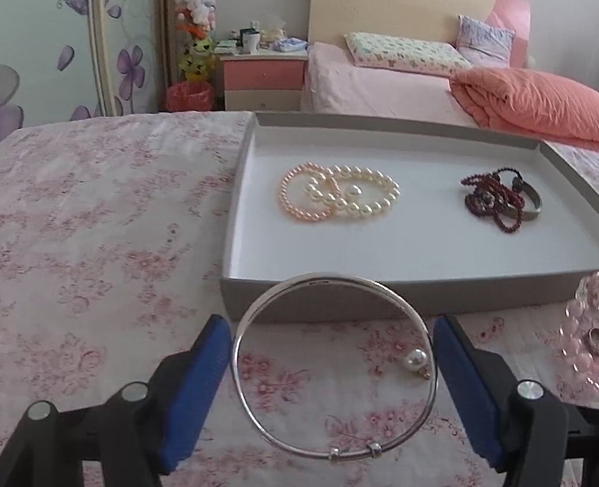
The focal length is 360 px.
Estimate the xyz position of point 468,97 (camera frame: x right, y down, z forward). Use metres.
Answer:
(0.695, -0.608, 1.284)

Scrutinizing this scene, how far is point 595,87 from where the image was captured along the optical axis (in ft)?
6.62

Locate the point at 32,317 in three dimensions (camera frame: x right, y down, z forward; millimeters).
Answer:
(-171, 48, 178)

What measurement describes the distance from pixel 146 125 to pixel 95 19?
1.18 metres

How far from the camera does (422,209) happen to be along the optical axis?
26.9cm

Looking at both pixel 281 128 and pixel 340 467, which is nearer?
pixel 340 467

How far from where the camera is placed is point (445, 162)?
1.071 ft

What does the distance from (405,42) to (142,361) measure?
203.8 cm

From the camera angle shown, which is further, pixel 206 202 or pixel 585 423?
pixel 206 202

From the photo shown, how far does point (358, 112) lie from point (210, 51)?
109.0 centimetres

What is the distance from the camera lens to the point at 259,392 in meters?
0.16

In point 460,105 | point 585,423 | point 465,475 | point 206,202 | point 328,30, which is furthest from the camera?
point 328,30

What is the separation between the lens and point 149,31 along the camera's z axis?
62.49 inches

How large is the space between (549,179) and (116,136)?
48.4cm

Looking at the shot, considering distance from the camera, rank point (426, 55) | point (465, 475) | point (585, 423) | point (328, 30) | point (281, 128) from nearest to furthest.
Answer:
point (585, 423) < point (465, 475) < point (281, 128) < point (426, 55) < point (328, 30)

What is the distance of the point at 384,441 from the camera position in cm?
14.2

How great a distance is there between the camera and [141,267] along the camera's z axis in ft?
0.71

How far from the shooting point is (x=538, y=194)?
28.2 centimetres

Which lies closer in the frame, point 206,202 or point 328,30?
point 206,202

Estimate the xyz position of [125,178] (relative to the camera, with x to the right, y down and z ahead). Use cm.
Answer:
(-15.7, -5.6, 29.1)

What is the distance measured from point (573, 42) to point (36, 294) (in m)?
3.16

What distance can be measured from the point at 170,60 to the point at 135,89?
50.6 centimetres

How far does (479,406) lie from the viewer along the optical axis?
72 mm
